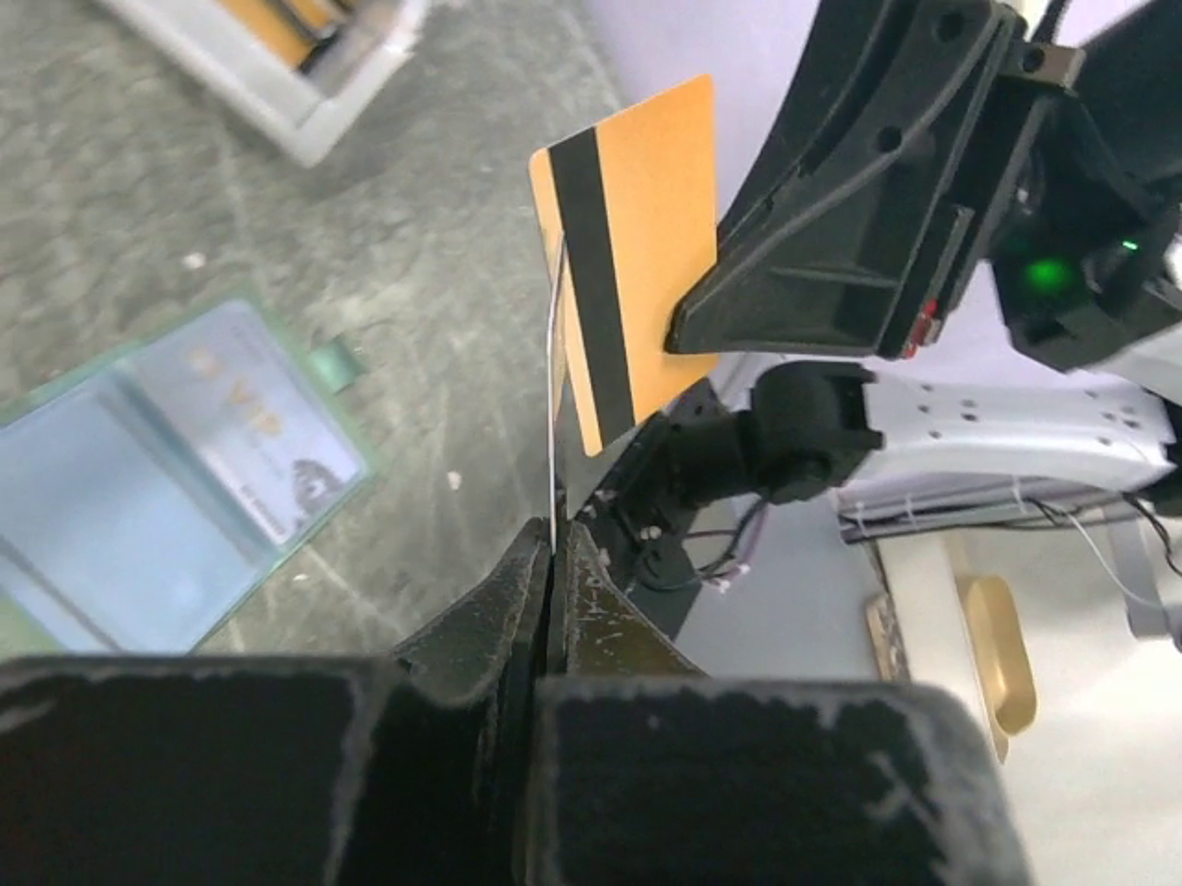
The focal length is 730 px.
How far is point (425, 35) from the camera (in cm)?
45.5
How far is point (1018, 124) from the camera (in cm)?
20.6
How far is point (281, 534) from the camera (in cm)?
30.0
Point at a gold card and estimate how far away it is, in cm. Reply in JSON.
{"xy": [628, 259], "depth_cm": 17.2}
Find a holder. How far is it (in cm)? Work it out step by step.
Pixel: (167, 480)
Edges: (68, 377), (249, 592)
Apparent size = sqrt((249 - 68)**2 + (592 - 377)**2) = 281 px
Actual size ~ 10.2 cm
Distance = focal length * actual size / apparent size = 730 * 10.2 / 281 = 26.5 cm
